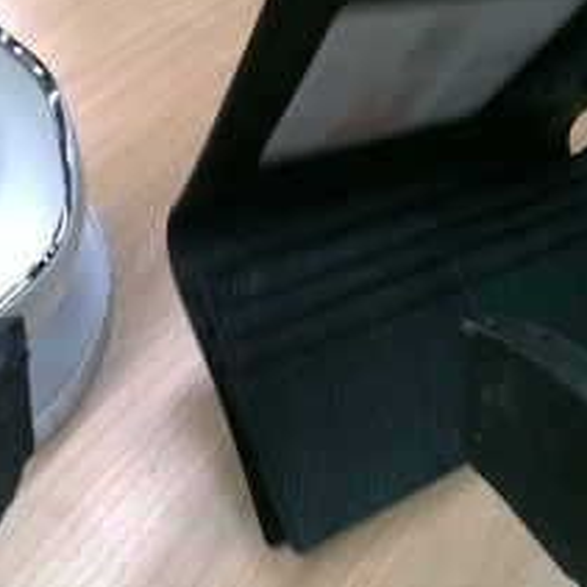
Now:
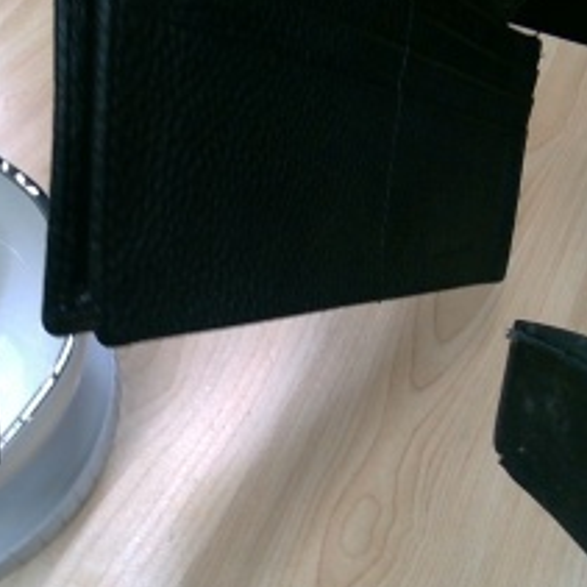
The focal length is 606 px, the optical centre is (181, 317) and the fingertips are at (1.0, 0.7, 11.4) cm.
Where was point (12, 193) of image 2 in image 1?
[4, 63]
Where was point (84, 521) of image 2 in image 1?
[61, 444]
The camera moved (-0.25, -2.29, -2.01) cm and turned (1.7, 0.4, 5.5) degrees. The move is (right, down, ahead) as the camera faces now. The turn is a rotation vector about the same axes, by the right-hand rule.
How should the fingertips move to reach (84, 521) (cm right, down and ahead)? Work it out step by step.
In image 1: (61, 444)
Lens distortion: small
Corrected for the turn = (61, 444) rotated by (-1.7, -0.4, -5.5) degrees = (69, 474)
Parallax in y = 474 − 521 = -47 px
Pixels from centre = 474 − 317 = 157 px
Depth = (focal length × move down − pixels from centre × move ahead) / parallax = (606 × (-2.29) − 157 × (-2.01)) / (-47) = (-1387.74 − (-315.57)) / (-47) = -1072.17 / (-47) = 22.8 cm
Right of the camera = (x − centre x) × depth / focal length = (84 − 181) × 22.8 / 606 = -3.6 cm
Down from the camera = (y − centre y) × depth / focal length = (521 − 317) × 22.8 / 606 = 7.7 cm
Offset = (right, down, depth) − fingertips = (-3.6, 7.7, 22.8) − (1.0, 0.7, 11.4) = (-4.6, 7.0, 11.4) cm
Between the fingers? no
